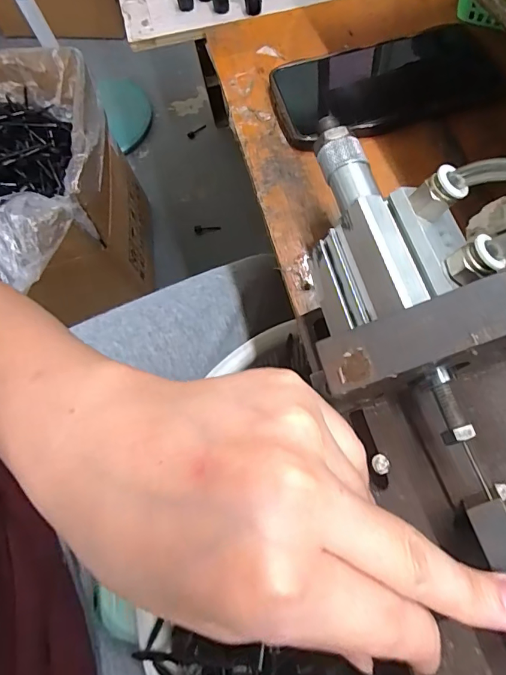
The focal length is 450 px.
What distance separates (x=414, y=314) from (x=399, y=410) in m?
0.07

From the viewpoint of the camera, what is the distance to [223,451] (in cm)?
13.6

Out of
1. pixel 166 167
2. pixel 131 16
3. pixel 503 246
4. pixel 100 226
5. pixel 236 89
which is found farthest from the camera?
pixel 166 167

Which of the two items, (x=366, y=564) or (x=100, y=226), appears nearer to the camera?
(x=366, y=564)

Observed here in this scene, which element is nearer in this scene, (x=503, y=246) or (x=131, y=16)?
(x=503, y=246)

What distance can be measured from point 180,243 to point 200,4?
750mm

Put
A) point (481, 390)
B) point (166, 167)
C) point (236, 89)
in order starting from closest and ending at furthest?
1. point (481, 390)
2. point (236, 89)
3. point (166, 167)

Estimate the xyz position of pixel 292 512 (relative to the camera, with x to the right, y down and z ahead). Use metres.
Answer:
(0.011, 0.040, 0.122)

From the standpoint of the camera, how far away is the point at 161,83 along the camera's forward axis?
53.23 inches

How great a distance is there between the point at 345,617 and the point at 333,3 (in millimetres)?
410

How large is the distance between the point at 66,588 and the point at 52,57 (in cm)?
75.4

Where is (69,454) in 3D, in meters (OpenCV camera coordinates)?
(-0.056, 0.032, 0.158)

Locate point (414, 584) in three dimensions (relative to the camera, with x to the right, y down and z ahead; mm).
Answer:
(47, 66, 143)

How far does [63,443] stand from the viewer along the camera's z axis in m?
0.16

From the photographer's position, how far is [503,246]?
14.8cm

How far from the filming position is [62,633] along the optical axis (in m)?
0.35

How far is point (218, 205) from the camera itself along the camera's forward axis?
109.7cm

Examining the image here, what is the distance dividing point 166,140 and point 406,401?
1189mm

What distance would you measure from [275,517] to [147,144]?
1.25m

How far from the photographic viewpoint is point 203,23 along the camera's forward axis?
34.0cm

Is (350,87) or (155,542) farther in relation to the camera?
(350,87)

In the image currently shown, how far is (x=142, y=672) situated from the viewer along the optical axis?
0.40 meters

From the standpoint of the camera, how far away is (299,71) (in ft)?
1.19
